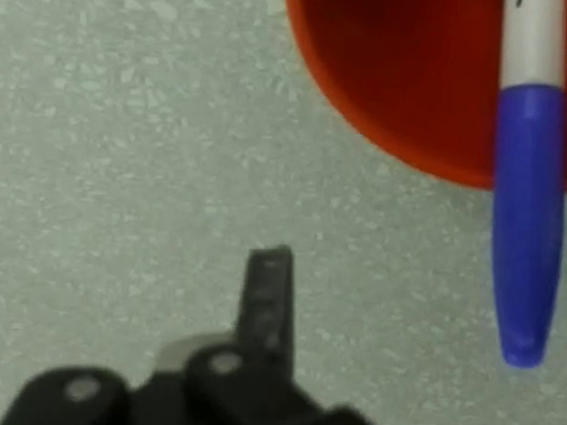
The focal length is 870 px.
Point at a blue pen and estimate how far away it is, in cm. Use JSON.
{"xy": [530, 100], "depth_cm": 15.8}
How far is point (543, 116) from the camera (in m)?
0.157
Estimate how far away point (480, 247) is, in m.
0.303
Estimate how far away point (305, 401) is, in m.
0.109
